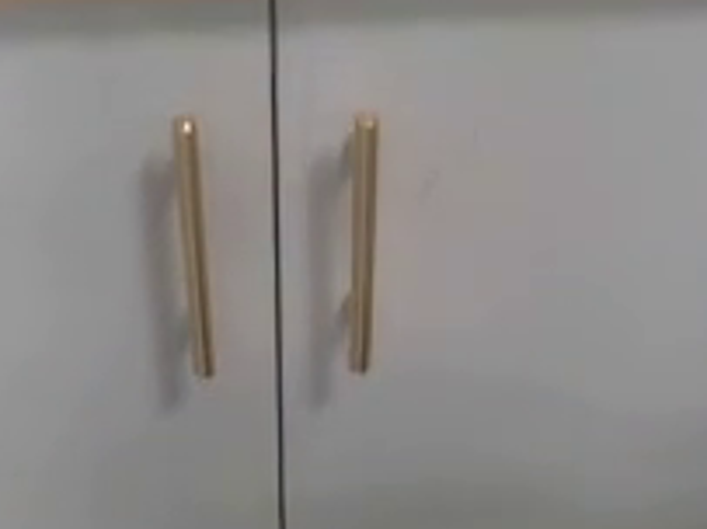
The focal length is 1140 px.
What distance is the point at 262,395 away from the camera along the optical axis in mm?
629

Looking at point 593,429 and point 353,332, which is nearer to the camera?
point 353,332

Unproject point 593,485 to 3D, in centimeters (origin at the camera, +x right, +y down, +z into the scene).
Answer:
(14.5, 13.6, 70.3)

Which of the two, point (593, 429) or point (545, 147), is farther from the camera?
point (593, 429)

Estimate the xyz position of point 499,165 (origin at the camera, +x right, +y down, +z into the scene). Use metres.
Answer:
(0.068, -0.047, 0.555)

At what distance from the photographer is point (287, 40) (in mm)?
501

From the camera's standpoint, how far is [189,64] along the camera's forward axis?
50.2 centimetres

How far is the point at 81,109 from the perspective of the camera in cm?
50.9

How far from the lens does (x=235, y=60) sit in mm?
504

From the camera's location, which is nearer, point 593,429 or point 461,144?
point 461,144

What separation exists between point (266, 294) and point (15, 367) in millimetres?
142

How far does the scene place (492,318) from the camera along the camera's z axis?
0.615 meters

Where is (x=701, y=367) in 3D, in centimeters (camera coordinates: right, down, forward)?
(19.3, 5.9, 65.4)

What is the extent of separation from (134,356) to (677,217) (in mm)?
288

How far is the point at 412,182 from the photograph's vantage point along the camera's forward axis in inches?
21.88

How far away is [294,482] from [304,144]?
0.232 meters

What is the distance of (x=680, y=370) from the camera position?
0.654m

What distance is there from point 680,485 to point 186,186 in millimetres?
382

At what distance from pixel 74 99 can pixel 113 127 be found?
22 mm

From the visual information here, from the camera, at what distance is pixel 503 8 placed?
1.658ft

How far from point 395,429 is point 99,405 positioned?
170mm
